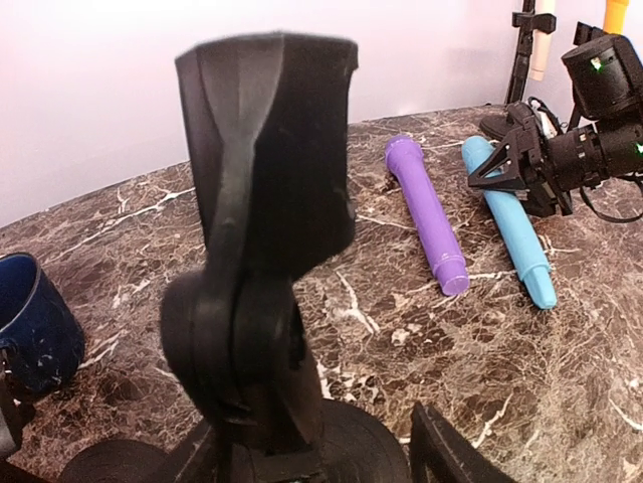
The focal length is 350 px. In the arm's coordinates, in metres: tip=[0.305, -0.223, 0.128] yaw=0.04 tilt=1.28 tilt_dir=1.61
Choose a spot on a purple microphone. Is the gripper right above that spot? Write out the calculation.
Purple microphone: pixel (405, 158)
Going straight down, the gripper lands: below the image
Gap right in the image: about 0.104 m
Gap up in the image: about 0.318 m
Image right, in the arm's axes = (cos(yaw), sin(yaw)) = (cos(0.04), sin(0.04)) = (0.999, 0.040)
Image up, in the arm's axes = (-sin(yaw), cos(yaw)) = (-0.040, 0.999)
Move = gap right * image right + gap up * image up = 0.104 * (0.999, 0.040) + 0.318 * (-0.040, 0.999) = (0.091, 0.322) m
Goal = tip + move = (0.305, -0.223) + (0.091, 0.322) = (0.396, 0.099) m
Length of the move = sqrt(0.091^2 + 0.322^2) = 0.335 m
Lined up (within 0.02 m)? 0.335 >= 0.02, so no
